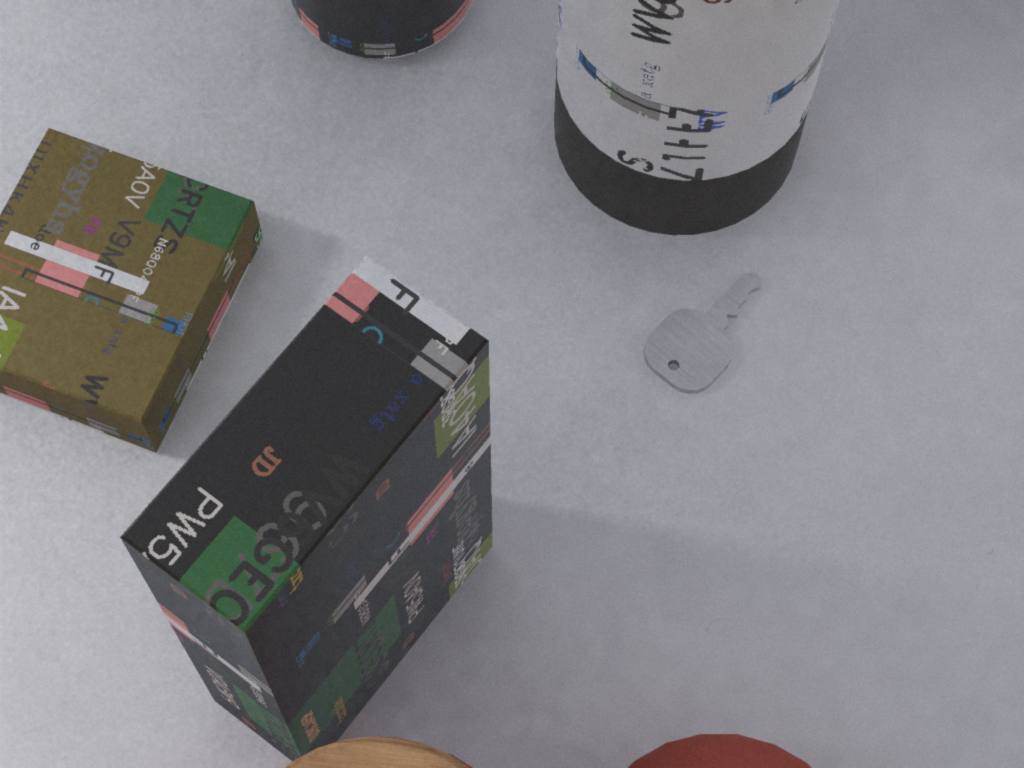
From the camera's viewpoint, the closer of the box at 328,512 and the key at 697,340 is the box.
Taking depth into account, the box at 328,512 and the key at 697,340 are 9 inches apart.
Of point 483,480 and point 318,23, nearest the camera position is point 483,480.
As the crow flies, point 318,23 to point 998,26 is 10 inches.
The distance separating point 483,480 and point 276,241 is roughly 6 inches.
